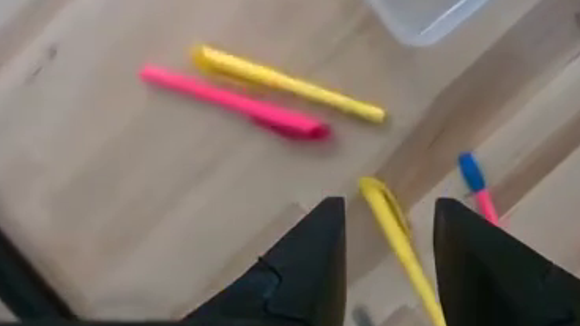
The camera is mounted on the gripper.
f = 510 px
<question>How far is the point at (218, 40) to the point at (118, 177)? (Unit: centimetres)</question>
<answer>11.8 centimeters</answer>
<question>what's the gap in depth from the yellow pen at pixel (402, 249) to the point at (26, 211)
(Unit: centimetres)</question>
<answer>5.3 centimeters</answer>
<question>What distance is the point at (19, 285) from the camera at? (Unit: centimetres)</question>
<answer>37.7 centimeters</answer>
<question>How far away does the point at (218, 40) sit from the point where this was shot? (Unit: centimetres)</question>
<answer>35.4 centimeters</answer>
